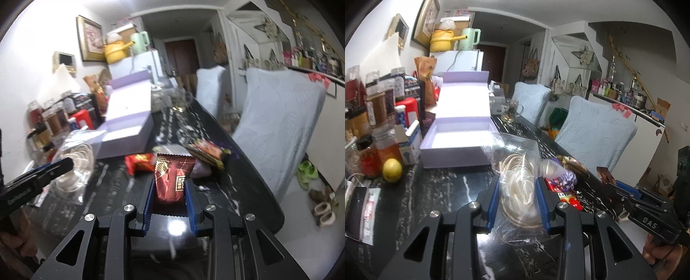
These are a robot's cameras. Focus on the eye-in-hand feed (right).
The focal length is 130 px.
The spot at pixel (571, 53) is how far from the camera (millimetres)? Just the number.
1905
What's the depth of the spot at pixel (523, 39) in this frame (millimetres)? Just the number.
2408
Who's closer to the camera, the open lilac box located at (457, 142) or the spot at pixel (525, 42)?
open lilac box located at (457, 142)
